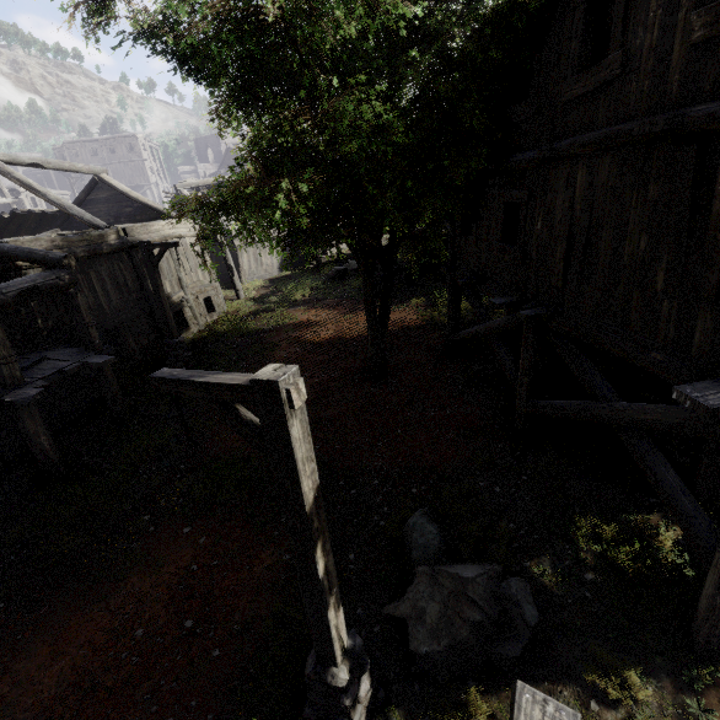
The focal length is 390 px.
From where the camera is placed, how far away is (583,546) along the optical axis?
21.6ft

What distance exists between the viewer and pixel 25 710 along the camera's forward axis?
18.1 ft

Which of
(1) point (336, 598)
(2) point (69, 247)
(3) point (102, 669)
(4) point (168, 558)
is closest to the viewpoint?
(1) point (336, 598)

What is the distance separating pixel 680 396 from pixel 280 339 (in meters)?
14.4

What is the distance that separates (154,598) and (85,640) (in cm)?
104

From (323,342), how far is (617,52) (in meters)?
12.4

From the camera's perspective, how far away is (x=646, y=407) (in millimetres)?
5649

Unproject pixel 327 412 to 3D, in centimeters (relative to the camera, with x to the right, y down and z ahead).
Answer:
(-96, 153, 1149)

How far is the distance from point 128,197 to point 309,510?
21.2 meters

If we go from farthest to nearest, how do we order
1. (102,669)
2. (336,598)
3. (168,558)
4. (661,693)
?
1. (168,558)
2. (102,669)
3. (661,693)
4. (336,598)

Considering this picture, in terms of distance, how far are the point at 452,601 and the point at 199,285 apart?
17.9m

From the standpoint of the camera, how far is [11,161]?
15.6 meters

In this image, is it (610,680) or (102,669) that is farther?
(102,669)

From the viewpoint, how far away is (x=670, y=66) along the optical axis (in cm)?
464

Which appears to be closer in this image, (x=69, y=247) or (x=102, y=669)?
(x=102, y=669)

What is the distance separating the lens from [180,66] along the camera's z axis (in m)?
9.12

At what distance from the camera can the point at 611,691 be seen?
4813mm

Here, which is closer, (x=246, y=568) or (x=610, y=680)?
(x=610, y=680)

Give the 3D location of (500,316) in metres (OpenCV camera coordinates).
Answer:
(5.54, -1.71, 15.53)

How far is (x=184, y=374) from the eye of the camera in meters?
3.62

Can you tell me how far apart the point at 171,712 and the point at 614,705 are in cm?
568

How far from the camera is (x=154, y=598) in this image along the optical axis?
22.4ft

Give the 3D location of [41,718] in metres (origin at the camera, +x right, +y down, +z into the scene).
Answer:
(-4.40, 4.94, 5.43)
